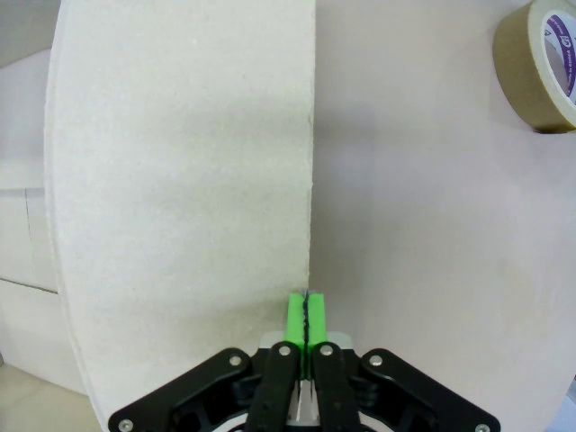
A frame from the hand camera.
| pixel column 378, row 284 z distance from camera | 22.9 centimetres. |
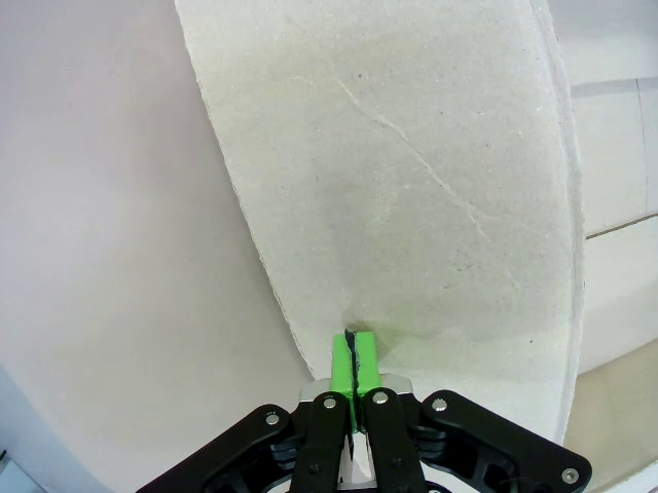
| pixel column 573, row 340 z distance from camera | 12.5 centimetres. |
